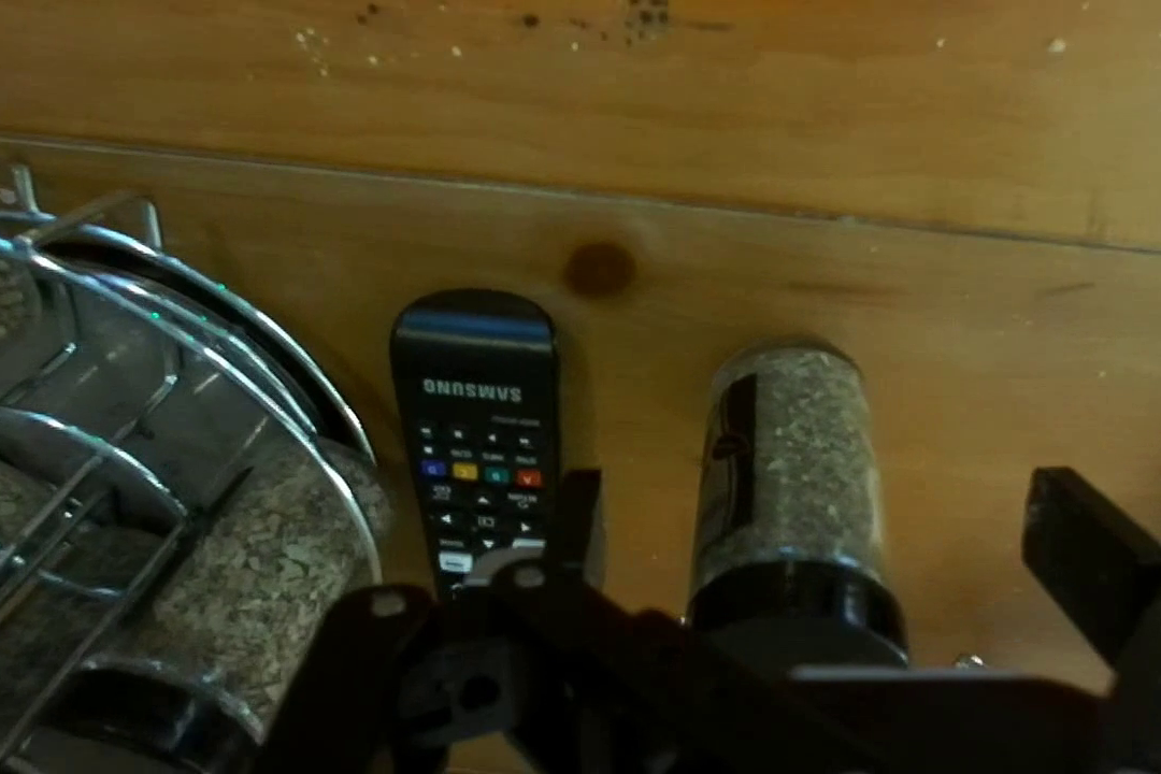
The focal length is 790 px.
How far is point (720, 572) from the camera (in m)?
0.15
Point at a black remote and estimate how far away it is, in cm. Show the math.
Location: (476, 431)
Endpoints: (406, 449), (559, 423)
Size in pixels = sqrt((559 - 406)^2 + (449 - 423)^2) = 155 px
Physical size: about 4.4 cm
Distance from the camera = focal length * physical size / size in pixels = 790 * 4.4 / 155 = 22.4 cm
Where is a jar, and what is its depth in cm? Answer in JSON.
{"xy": [802, 461], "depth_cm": 16.6}
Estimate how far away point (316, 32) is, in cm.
16.7
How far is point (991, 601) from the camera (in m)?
0.26
